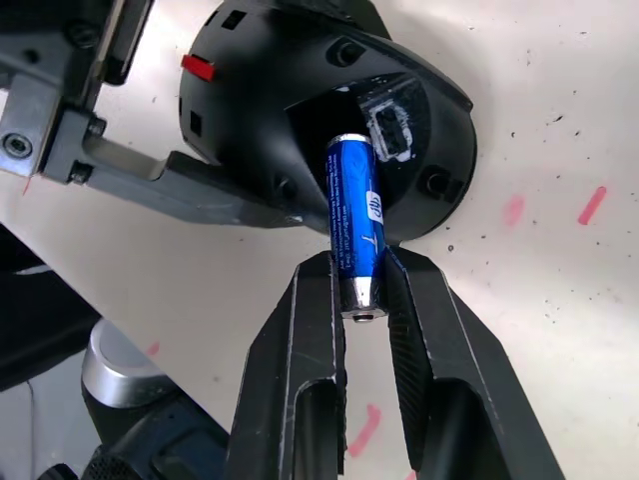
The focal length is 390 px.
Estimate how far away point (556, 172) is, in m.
0.11
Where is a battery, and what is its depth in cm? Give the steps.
Pixel: (353, 225)
Edge pixels: (350, 134), (363, 320)
Size in the image = sqrt((363 - 350)^2 + (320 - 134)^2) = 186 px
Actual size ≈ 4.9 cm
Distance from the camera = focal length * actual size / size in the image = 390 * 4.9 / 186 = 10.3 cm
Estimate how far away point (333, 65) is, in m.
0.10
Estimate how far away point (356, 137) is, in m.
0.10
